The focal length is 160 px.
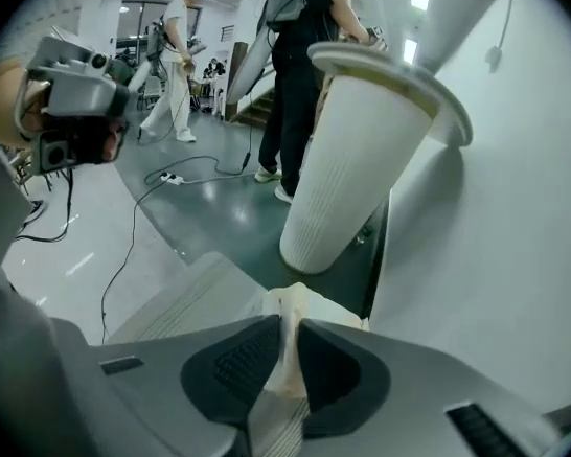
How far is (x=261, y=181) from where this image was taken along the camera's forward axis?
1.157 meters

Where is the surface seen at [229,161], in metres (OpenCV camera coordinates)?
(-0.498, -0.594, 1.306)

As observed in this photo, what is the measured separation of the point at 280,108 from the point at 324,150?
0.675 metres

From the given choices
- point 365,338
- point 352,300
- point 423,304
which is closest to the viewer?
point 365,338

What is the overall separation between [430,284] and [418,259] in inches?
5.65

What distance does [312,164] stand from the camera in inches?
16.88

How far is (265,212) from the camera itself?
935mm

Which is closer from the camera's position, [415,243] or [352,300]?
[415,243]

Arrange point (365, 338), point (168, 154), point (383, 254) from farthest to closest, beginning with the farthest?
point (168, 154) > point (383, 254) > point (365, 338)

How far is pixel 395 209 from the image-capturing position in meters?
0.986

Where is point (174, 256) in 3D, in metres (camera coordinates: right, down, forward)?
(-0.513, 0.126, 0.636)

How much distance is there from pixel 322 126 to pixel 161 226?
88.2cm

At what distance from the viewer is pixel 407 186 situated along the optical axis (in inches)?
38.74

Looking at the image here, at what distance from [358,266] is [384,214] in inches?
26.27

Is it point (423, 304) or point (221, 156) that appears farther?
point (221, 156)

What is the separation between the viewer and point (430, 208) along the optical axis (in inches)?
21.00

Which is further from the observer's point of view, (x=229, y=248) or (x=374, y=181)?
(x=229, y=248)

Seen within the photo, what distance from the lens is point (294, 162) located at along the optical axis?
843 mm

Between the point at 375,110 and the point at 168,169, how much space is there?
142.8 cm

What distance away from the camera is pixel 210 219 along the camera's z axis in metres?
0.827

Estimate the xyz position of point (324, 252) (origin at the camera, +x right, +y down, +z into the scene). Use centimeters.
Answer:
(14.5, 8.9, 56.6)

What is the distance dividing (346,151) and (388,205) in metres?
1.176

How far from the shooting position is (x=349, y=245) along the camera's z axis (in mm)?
881
